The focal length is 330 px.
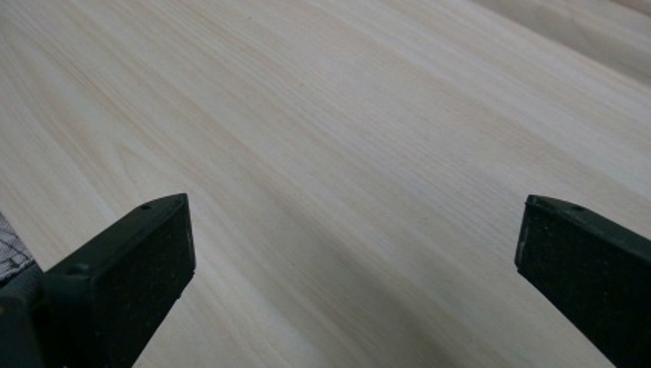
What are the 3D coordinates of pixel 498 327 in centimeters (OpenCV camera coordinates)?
(6.4, 5.3, 12.3)

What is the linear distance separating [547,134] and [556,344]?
82 millimetres

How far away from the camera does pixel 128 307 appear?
6.3 cm

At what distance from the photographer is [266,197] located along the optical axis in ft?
0.50

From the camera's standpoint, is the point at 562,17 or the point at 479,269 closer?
the point at 479,269

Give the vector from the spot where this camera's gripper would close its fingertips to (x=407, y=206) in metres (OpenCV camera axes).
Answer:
(0.026, 0.003, 0.029)

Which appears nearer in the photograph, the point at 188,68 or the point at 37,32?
the point at 188,68

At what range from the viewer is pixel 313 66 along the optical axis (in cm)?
16.9

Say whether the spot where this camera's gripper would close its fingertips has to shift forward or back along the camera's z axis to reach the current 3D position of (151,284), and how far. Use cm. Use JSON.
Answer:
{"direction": "back", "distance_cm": 4.2}

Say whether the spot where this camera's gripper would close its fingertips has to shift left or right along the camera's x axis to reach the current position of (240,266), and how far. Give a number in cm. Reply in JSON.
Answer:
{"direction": "left", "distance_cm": 4.5}

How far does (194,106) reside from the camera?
0.570ft

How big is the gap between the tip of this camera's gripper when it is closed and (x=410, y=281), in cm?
4.6

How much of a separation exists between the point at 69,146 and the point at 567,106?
0.807 feet

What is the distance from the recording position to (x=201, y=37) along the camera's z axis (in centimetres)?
18.8

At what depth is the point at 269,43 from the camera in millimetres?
178

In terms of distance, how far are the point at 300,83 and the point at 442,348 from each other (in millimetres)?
132

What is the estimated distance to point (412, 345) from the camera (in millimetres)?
125

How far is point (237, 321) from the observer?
138 millimetres

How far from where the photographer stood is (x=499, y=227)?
13.3 centimetres

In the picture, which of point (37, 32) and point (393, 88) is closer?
point (393, 88)

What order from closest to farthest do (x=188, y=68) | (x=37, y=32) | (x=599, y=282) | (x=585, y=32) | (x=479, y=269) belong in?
(x=599, y=282), (x=479, y=269), (x=585, y=32), (x=188, y=68), (x=37, y=32)

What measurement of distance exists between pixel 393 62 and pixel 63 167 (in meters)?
0.18

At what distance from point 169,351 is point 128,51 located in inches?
6.57

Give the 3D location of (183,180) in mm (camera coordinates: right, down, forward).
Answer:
(-68, -2, 161)

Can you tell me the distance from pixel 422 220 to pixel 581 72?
3.80 inches

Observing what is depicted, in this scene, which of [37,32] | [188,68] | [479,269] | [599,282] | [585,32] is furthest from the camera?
[37,32]

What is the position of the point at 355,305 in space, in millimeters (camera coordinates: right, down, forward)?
(12, 49, 133)
